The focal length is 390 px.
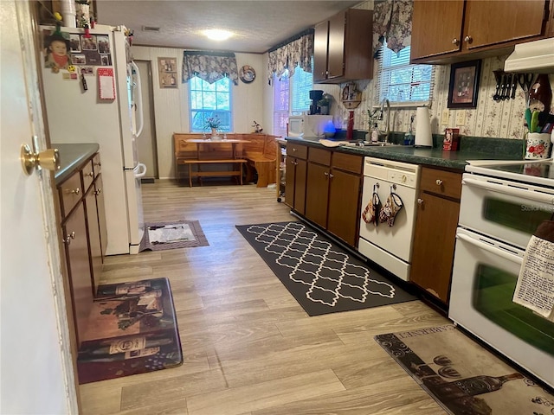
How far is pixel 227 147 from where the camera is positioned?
6.70 m

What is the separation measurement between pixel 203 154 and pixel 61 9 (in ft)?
13.5

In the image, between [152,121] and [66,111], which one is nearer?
[66,111]

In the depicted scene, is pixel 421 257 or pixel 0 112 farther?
pixel 421 257

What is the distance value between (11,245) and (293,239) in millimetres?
3035

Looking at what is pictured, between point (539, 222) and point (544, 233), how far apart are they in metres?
0.13

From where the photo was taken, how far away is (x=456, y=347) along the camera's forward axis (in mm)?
1950

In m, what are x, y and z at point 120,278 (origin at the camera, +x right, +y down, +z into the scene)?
(-1.07, 0.49, 2.69)

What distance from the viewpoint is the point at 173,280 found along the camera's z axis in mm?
2678

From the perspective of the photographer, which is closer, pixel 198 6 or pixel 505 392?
pixel 505 392

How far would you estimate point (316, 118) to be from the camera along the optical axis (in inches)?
176

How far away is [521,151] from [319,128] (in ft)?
7.95

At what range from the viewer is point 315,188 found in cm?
371

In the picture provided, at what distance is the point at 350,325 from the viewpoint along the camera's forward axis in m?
2.15

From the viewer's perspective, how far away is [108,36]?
8.99ft

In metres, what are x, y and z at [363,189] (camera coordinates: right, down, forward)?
(0.64, -0.13, 2.89)

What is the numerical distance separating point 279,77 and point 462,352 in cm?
526

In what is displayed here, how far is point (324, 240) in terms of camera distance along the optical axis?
3.59m

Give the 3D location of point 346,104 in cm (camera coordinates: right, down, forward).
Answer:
(76, -113, 430)

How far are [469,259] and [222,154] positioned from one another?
17.4 feet

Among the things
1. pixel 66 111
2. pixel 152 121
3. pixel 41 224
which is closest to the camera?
pixel 41 224

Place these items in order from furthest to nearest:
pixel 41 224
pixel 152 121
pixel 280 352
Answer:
1. pixel 152 121
2. pixel 280 352
3. pixel 41 224

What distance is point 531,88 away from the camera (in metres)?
2.18
